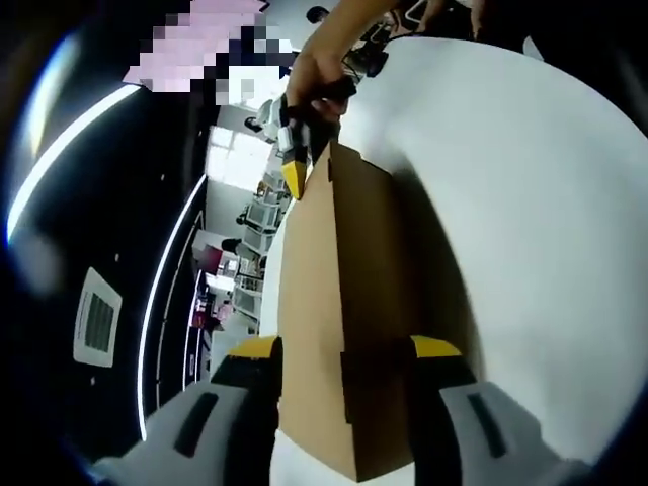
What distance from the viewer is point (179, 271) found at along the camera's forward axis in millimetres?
4560

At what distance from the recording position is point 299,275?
202 mm

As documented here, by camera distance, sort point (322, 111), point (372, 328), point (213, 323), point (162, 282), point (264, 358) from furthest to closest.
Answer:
point (162, 282) → point (213, 323) → point (322, 111) → point (372, 328) → point (264, 358)

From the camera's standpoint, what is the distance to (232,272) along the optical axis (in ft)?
11.110

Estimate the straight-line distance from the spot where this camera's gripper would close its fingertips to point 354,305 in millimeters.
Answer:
19

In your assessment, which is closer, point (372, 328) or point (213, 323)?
point (372, 328)

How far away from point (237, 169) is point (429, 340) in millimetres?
5900

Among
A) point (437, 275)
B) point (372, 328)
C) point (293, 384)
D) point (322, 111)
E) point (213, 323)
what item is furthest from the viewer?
point (213, 323)

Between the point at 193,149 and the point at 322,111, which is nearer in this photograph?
the point at 322,111

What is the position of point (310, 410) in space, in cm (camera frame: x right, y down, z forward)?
(-1.9, 11.0, 11.1)

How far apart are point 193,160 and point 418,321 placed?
18.127ft

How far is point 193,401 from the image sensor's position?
0.154 ft

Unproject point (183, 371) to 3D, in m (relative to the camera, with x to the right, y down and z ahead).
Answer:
(-4.175, 3.377, 3.871)

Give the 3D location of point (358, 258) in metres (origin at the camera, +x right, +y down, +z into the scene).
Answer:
(0.014, 0.009, 0.151)

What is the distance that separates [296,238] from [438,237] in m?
0.156

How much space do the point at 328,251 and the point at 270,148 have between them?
17.470ft

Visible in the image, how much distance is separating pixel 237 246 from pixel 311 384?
291.5cm

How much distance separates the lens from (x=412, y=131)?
0.807ft

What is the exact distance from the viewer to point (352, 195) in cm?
18.6

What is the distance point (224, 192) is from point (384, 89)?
20.078ft

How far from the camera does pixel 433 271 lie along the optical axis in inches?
6.92

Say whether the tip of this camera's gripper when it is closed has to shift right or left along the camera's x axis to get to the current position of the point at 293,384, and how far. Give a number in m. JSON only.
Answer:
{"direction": "left", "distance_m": 0.035}

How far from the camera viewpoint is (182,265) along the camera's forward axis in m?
4.758

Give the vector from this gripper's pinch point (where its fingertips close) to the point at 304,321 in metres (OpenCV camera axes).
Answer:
(-0.025, 0.010, 0.038)

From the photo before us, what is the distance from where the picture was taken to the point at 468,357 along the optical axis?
0.120 metres

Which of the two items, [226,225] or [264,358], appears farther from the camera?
[226,225]

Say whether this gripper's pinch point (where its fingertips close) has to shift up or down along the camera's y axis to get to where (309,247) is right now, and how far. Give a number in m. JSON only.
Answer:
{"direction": "up", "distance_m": 0.049}
